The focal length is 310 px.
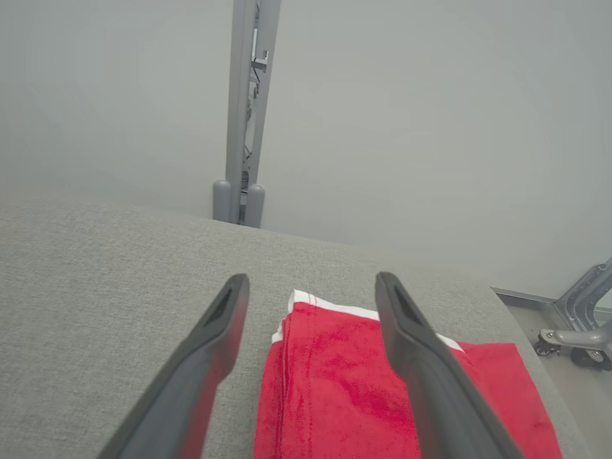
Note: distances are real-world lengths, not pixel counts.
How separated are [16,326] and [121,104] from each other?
48.8cm

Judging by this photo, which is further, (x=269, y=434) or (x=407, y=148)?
(x=407, y=148)

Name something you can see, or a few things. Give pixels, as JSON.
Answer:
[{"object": "garment", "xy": [333, 382]}]

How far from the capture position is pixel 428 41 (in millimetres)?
514

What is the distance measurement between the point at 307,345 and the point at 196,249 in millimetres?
164

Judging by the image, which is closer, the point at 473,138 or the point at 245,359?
the point at 245,359

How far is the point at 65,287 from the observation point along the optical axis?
254mm

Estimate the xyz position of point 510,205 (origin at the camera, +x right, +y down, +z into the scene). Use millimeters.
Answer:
(475, -55, 724)

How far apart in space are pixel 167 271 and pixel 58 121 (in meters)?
0.528

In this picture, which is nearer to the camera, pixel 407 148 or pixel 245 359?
pixel 245 359

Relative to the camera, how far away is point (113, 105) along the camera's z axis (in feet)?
1.902

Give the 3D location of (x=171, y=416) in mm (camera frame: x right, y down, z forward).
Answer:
(-26, 37, 61)

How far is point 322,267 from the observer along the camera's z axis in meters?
0.342

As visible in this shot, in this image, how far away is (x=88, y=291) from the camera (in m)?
0.256

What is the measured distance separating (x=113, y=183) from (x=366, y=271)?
2.006ft

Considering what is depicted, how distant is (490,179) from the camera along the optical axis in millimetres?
680

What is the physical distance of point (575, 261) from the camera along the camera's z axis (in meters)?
0.836

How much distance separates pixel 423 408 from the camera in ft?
0.229
